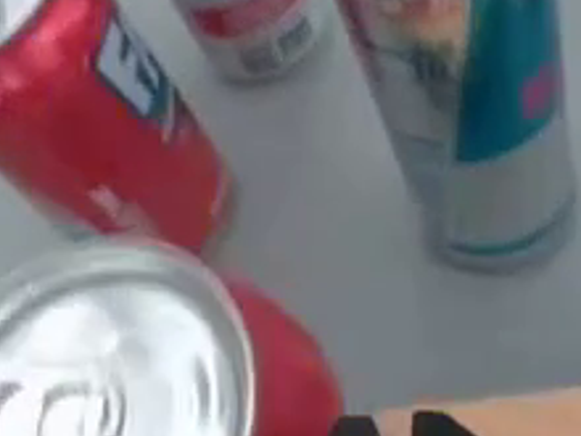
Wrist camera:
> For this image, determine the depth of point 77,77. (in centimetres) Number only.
25.2
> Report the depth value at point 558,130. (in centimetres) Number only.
24.5
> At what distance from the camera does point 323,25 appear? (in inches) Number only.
14.4
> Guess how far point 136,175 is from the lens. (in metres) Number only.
0.283
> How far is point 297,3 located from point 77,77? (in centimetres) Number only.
12.1
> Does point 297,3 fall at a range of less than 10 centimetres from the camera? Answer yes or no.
no
